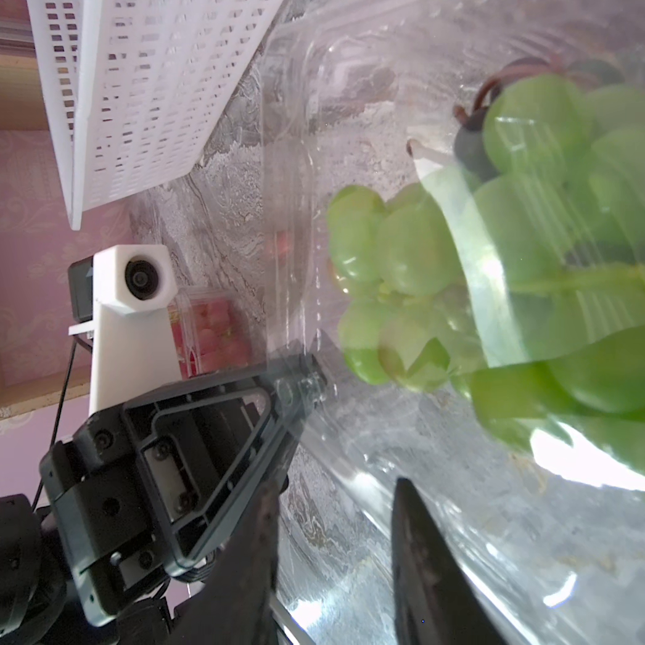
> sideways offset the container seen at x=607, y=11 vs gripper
7.4 cm to the right, more or less.
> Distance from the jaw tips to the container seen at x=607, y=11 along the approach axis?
Something like 6.7 cm.
